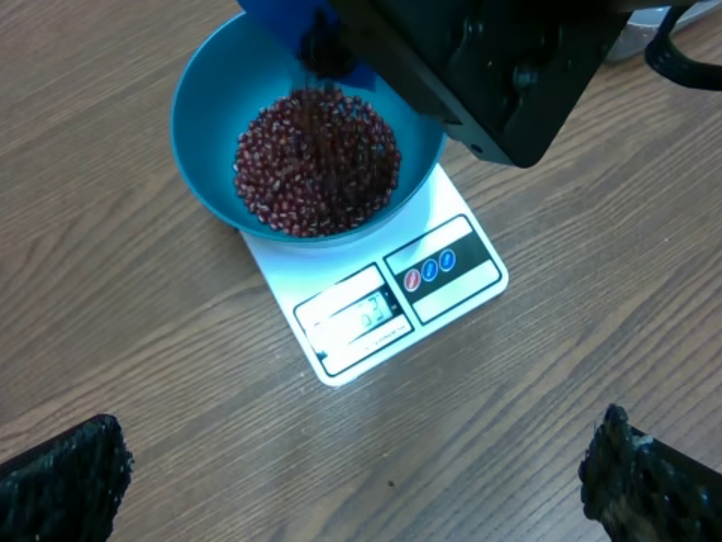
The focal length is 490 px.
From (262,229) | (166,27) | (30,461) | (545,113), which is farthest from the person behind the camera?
(166,27)

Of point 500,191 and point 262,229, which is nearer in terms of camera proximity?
point 262,229

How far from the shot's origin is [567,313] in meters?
0.348

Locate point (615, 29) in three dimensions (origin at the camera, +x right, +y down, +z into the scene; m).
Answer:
(0.056, -0.053, 0.106)

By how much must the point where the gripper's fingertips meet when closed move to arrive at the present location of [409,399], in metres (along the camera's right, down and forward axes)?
(0.034, 0.055, 0.244)

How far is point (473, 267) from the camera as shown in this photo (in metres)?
0.345

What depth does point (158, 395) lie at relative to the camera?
0.350 m

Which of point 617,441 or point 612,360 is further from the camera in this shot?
point 612,360

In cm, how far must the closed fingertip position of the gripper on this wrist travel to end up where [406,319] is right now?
24.6

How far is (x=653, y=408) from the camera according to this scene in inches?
12.91

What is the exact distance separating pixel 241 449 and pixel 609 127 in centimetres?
37.1

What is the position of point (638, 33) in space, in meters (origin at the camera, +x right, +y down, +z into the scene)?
(0.202, -0.173, 0.350)

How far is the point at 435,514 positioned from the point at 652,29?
0.367 metres

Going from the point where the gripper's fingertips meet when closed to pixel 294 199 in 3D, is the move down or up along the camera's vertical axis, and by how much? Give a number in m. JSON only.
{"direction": "up", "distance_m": 0.082}

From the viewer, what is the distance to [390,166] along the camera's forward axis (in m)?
0.343

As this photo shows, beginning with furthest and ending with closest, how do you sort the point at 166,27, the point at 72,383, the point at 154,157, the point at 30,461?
the point at 166,27
the point at 154,157
the point at 72,383
the point at 30,461

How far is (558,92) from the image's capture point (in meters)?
0.102

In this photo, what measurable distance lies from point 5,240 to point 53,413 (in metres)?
0.148

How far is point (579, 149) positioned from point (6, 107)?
0.486m

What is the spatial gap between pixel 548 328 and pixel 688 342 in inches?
3.82

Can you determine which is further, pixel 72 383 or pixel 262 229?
pixel 72 383

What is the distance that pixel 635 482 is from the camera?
0.270 feet

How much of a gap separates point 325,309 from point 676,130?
0.309 m

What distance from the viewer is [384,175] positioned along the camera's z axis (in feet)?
1.116

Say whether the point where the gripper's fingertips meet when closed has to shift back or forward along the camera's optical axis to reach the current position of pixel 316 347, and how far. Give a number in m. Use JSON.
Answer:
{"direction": "forward", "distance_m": 0.241}

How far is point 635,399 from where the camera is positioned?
12.99 inches

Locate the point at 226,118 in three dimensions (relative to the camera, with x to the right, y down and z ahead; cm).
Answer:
(-9.3, -10.6, 34.0)
